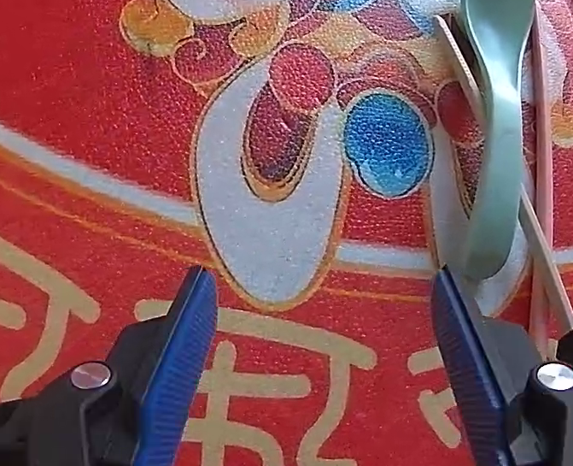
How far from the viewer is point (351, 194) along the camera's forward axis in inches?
6.80

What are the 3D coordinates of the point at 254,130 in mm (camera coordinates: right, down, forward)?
(-10, -33, 169)

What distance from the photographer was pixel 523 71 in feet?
0.676

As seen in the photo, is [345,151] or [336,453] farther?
[345,151]

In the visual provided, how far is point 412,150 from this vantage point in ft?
0.598

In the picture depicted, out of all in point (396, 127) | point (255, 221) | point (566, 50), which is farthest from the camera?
point (566, 50)

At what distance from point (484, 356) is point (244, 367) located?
82 millimetres

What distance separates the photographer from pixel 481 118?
0.615 feet

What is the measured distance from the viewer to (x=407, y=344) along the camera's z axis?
0.167m

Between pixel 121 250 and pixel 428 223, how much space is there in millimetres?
101

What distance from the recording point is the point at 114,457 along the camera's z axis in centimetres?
7.0

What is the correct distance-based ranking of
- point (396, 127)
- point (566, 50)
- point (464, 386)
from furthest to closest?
point (566, 50) > point (396, 127) > point (464, 386)

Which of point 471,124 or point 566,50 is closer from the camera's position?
point 471,124

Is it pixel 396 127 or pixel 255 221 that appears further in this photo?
pixel 396 127

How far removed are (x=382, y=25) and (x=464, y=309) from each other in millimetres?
132

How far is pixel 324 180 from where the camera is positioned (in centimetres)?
17.1

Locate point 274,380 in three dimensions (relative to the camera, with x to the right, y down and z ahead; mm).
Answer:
(-4, 44, 154)

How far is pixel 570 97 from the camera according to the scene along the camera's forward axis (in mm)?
212

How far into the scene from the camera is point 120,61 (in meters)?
0.161

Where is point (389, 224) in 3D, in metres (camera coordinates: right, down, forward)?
(0.034, -0.003, 0.174)

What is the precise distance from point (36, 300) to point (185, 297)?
0.200 feet

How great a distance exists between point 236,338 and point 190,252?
0.094 feet

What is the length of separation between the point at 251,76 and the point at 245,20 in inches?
0.89
